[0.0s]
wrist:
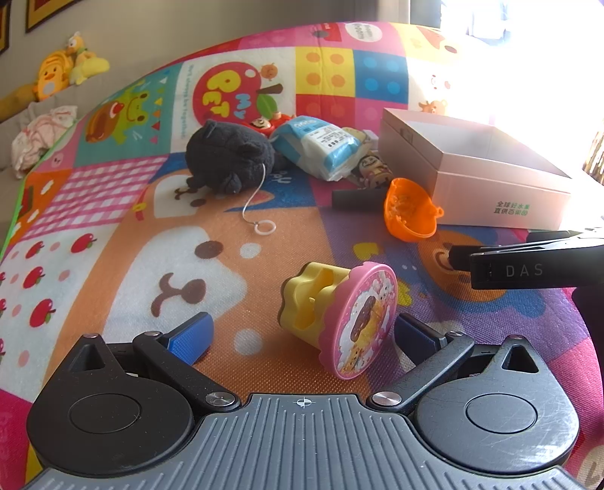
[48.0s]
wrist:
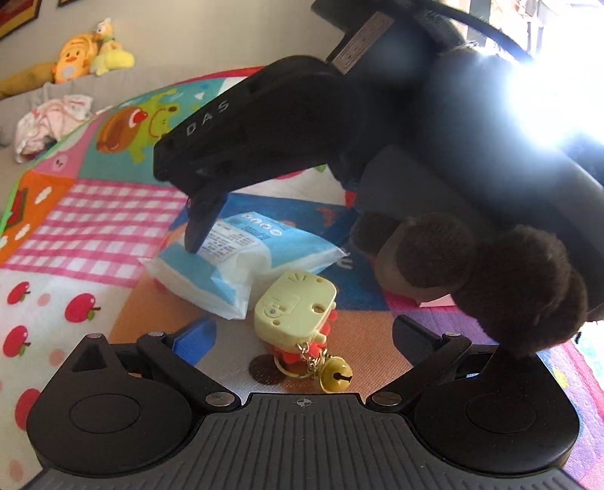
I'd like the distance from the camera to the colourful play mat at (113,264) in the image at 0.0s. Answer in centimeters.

Approximately 19.5 cm

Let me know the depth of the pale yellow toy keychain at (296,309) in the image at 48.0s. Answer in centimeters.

Approximately 16.2 cm

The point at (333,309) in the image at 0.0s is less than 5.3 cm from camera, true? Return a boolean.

False

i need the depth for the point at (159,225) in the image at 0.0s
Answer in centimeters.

Approximately 23.7 cm

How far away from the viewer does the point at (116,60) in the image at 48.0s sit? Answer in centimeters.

Approximately 75.8 cm

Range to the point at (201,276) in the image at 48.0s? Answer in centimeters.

Approximately 15.0 cm

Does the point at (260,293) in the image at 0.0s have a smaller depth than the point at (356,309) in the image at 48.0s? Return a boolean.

True

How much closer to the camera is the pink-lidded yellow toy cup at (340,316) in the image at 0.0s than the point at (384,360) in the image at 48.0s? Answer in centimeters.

6.5 cm

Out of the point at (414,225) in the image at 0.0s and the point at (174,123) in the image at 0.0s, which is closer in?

The point at (414,225) in the image at 0.0s

